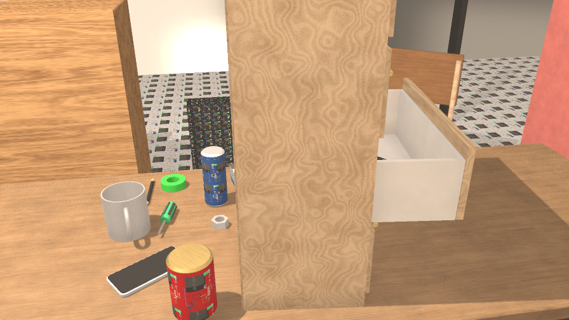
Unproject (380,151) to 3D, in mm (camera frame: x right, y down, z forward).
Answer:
(199, -18, 985)

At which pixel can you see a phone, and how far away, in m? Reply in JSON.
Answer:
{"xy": [140, 273], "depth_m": 0.869}

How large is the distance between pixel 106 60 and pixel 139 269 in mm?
1222

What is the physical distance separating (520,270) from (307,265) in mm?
427

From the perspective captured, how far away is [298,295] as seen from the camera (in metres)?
0.784

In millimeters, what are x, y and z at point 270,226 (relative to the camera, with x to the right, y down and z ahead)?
(-21, 103, 723)

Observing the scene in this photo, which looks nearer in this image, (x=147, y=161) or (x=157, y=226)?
(x=157, y=226)

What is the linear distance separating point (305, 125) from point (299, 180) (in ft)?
0.281

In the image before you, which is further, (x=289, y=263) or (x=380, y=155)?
(x=380, y=155)

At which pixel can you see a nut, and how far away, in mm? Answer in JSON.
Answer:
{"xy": [220, 222], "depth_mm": 1005}

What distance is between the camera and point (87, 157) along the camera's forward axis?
2.014m

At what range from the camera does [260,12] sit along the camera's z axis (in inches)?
23.02

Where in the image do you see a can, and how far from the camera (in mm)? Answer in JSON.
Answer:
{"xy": [214, 176], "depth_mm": 1055}

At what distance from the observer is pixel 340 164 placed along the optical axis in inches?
26.83

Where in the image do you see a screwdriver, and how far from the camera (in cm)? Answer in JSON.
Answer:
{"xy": [167, 214], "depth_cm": 102.5}

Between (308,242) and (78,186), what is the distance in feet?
2.347

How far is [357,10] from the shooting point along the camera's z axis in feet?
1.931

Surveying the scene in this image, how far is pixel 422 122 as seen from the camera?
878mm

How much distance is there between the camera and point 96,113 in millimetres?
1940

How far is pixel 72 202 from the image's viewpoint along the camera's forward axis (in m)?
1.114

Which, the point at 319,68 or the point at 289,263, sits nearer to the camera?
the point at 319,68
